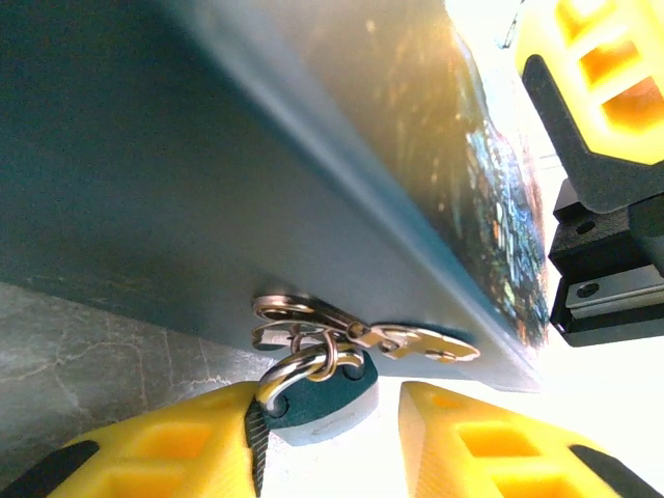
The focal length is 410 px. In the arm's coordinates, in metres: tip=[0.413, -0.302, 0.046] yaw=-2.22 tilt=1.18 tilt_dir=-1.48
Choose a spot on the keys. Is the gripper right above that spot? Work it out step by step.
Keys: pixel (425, 343)
Going straight down, the gripper lands at: (332, 401)
Offset right in the image ≈ -0.007 m (as if seen from straight overhead; perspective puts the point's pixel right of the landing spot)
Offset up in the image ≈ 0.013 m
Image right, in the arm's axes = (cos(yaw), sin(yaw)) = (cos(-2.22), sin(-2.22)) = (-0.605, -0.797)
Image up, in the arm's axes = (-sin(yaw), cos(yaw)) = (0.797, -0.605)
Move = offset right · image right + offset up · image up = -0.007 · (-0.605, -0.797) + 0.013 · (0.797, -0.605) = (0.015, -0.002) m
New position = tip + move = (0.413, -0.302) + (0.015, -0.002) = (0.428, -0.304) m
Distance to move = √(0.015² + (-0.002)²) = 0.015 m
Lined up (within 0.02 m)? 0.015 < 0.02, so yes
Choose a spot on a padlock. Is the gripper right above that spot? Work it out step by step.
Padlock: pixel (322, 410)
Going straight down, the gripper lands at: (332, 401)
Offset right in the image ≈ -0.012 m
Offset up in the image ≈ 0.000 m
Image right, in the arm's axes = (cos(yaw), sin(yaw)) = (cos(-2.22), sin(-2.22)) = (-0.605, -0.797)
Image up, in the arm's axes = (-sin(yaw), cos(yaw)) = (0.797, -0.605)
Move = offset right · image right + offset up · image up = -0.012 · (-0.605, -0.797) + 0.000 · (0.797, -0.605) = (0.007, 0.010) m
New position = tip + move = (0.413, -0.302) + (0.007, 0.010) = (0.420, -0.292) m
Distance to move = √(0.007² + 0.010²) = 0.012 m
Lined up (within 0.02 m)? 0.012 < 0.02, so yes
